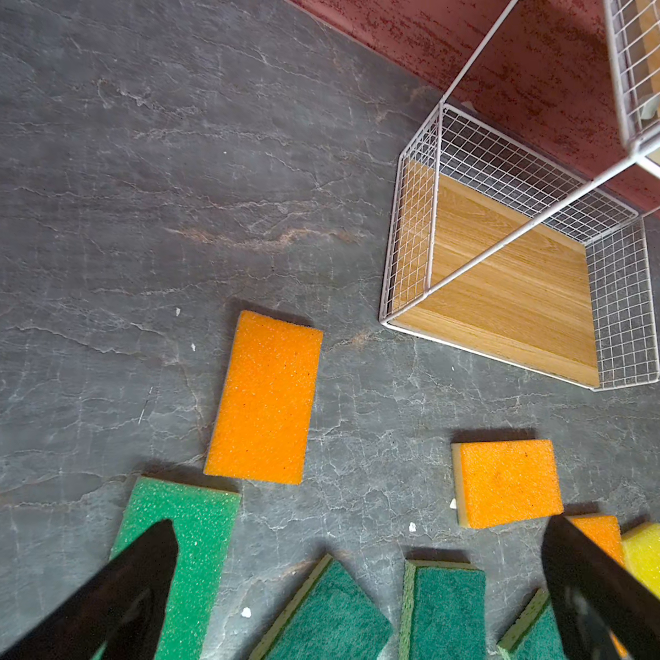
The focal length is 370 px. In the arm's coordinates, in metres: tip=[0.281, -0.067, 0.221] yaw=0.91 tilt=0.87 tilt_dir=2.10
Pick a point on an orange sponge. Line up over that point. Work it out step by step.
Orange sponge: pixel (258, 445)
Going straight down, the gripper lands at: (242, 489)
Error right in the picture ~ 0.007 m
Error up in the picture ~ 0.030 m
Picture right, in the arm's axes = (cos(yaw), sin(yaw)) = (cos(0.91), sin(0.91)) = (0.614, 0.790)
Picture up, in the arm's axes = (-sin(yaw), cos(yaw)) = (-0.790, 0.614)
Move = error right * picture right + error up * picture up = 0.007 * (0.614, 0.790) + 0.030 * (-0.790, 0.614) = (-0.019, 0.024) m
New position = tip + move = (0.281, -0.067) + (-0.019, 0.024) = (0.262, -0.043) m
Length of the move = sqrt((-0.019)**2 + 0.024**2) = 0.031 m
Lined up to begin with (within 0.02 m)? 0.031 >= 0.02, so no
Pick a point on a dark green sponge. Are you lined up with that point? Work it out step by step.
Dark green sponge: pixel (441, 622)
Going straight down, the gripper lands at: (242, 489)
Error right in the picture ~ 0.160 m
Error up in the picture ~ -0.096 m
Picture right, in the arm's axes = (cos(yaw), sin(yaw)) = (cos(0.91), sin(0.91)) = (0.614, 0.790)
Picture up, in the arm's axes = (-sin(yaw), cos(yaw)) = (-0.790, 0.614)
Move = error right * picture right + error up * picture up = 0.160 * (0.614, 0.790) + (-0.096) * (-0.790, 0.614) = (0.174, 0.067) m
New position = tip + move = (0.281, -0.067) + (0.174, 0.067) = (0.455, 0.000) m
Length of the move = sqrt(0.174**2 + 0.067**2) = 0.186 m
Lined up (within 0.02 m)? 0.186 >= 0.02, so no
